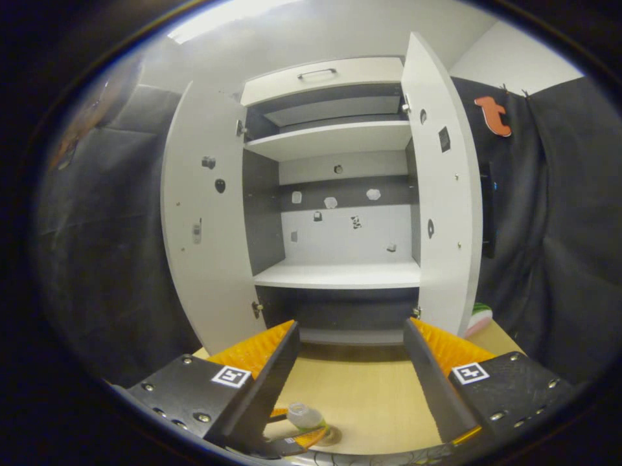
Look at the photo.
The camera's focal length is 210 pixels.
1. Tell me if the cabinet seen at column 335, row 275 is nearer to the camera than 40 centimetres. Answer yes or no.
no
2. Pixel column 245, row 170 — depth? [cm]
It's 60.0 centimetres away.
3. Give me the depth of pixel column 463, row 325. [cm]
Its depth is about 20.6 centimetres.
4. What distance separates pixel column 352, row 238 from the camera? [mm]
The depth is 792 millimetres.
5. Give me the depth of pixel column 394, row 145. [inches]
Its depth is about 23.8 inches.
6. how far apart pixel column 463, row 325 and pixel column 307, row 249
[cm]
About 69.6 centimetres, straight-line.
